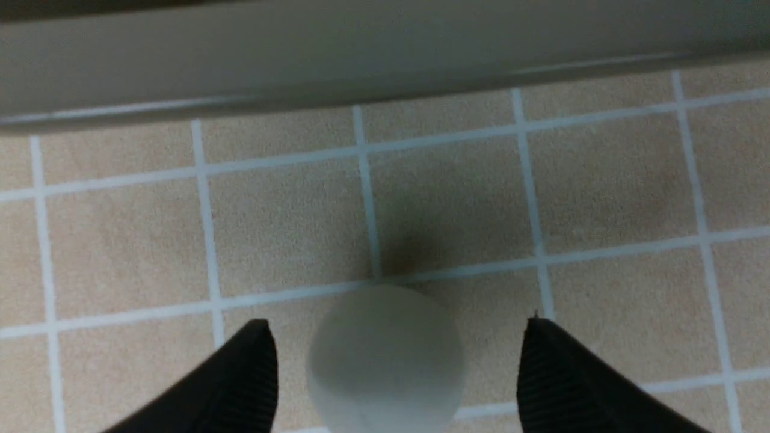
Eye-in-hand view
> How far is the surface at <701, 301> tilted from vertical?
90 degrees
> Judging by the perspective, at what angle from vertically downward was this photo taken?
5 degrees
